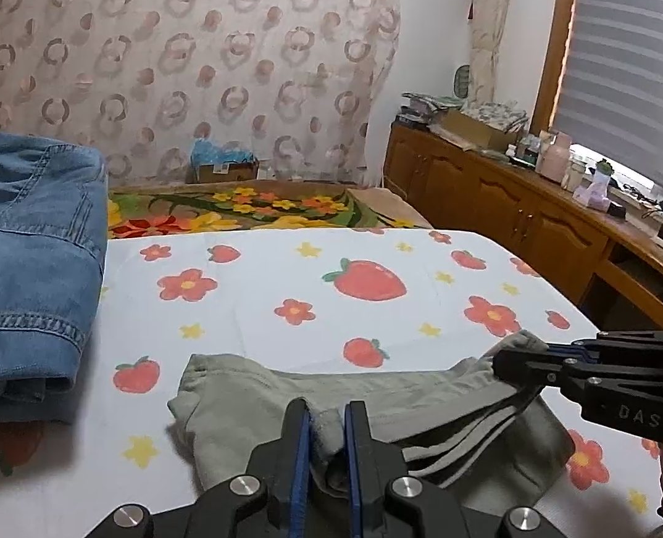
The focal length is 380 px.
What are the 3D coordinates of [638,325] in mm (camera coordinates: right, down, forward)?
(1198, 170, 1122)

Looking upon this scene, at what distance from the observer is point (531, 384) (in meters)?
0.174

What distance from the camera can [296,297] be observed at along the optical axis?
0.336m

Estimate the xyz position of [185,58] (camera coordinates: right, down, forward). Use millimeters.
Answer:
(-712, -1075, 1604)

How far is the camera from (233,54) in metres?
1.692

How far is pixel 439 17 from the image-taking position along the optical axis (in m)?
1.916

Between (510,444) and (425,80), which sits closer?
(510,444)

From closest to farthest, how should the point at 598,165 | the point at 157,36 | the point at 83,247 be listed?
the point at 83,247, the point at 598,165, the point at 157,36

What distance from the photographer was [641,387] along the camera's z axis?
0.438 feet

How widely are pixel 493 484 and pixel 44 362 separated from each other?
0.249 metres

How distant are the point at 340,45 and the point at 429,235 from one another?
1.789 meters

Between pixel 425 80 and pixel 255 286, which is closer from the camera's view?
pixel 255 286

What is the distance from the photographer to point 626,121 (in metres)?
1.265

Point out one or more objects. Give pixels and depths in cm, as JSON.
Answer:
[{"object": "strawberry-print bed sheet", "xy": [278, 290], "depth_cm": 34.2}, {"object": "wooden cabinet", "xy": [529, 224], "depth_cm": 141.7}]

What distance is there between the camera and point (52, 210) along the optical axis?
0.219m

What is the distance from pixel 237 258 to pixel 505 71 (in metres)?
2.125

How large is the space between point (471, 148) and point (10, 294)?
187.4 cm

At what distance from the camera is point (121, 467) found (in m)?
0.166
